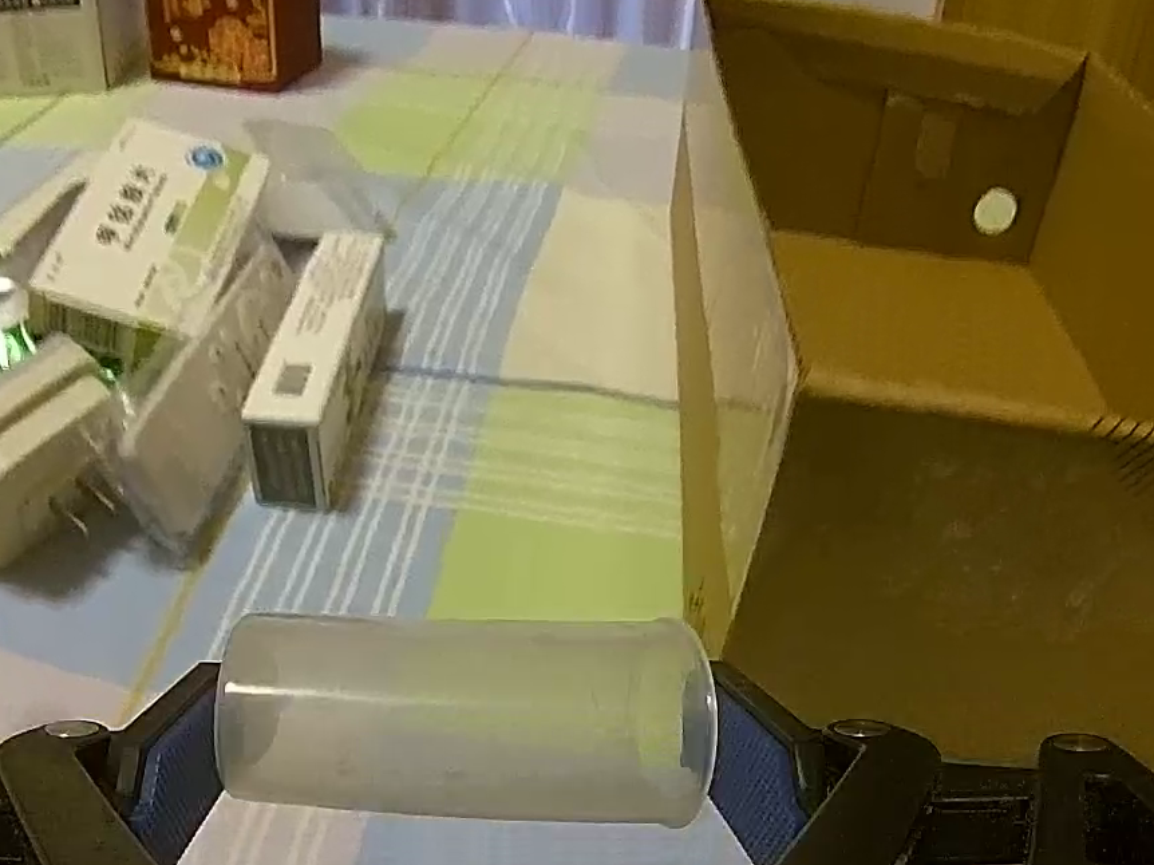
Query: 10 mm of clearance, enough for the translucent plastic cup?
(A) No
(B) Yes
Result: A
Query: Please, the length of the translucent plastic cup?
(A) 102 mm
(B) 41 mm
(C) 26 mm
(D) 64 mm
Result: D
Query: Need depth of the translucent plastic cup from the camera.
(A) 67 mm
(B) 36 mm
(C) 124 mm
Result: C
